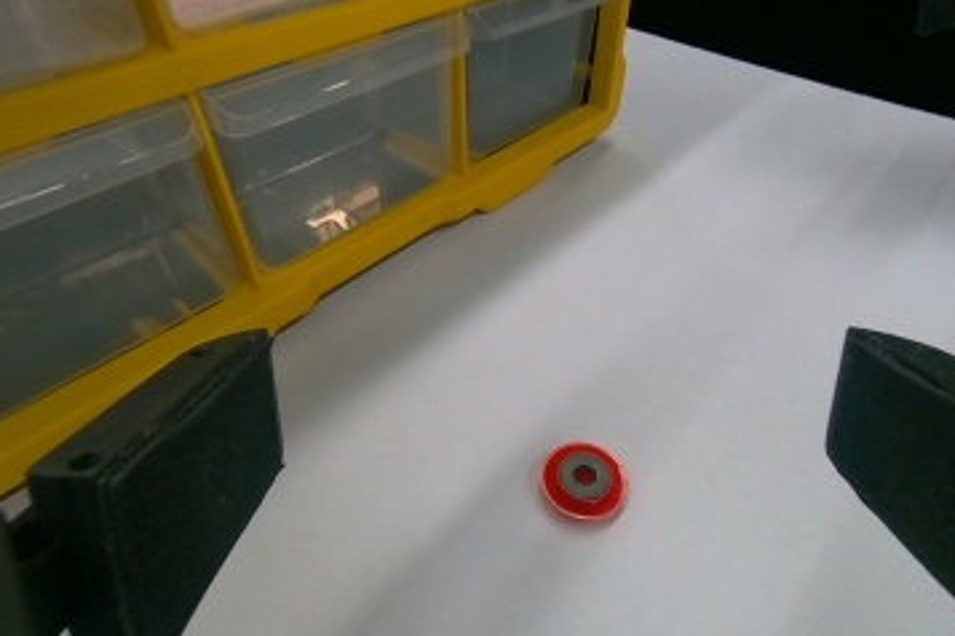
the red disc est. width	0.028 meters
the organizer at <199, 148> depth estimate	0.185 meters
